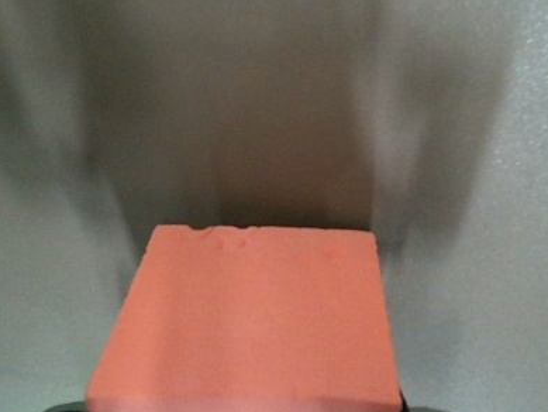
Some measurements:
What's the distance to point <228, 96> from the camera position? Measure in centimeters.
About 14.0 cm.
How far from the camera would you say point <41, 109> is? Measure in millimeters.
About 155 mm.
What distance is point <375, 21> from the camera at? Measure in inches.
About 4.8 in.
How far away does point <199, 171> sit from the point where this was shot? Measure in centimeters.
About 15.5 cm.
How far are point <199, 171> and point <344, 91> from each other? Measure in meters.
About 0.048 m.
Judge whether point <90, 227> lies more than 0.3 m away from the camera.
Nope.
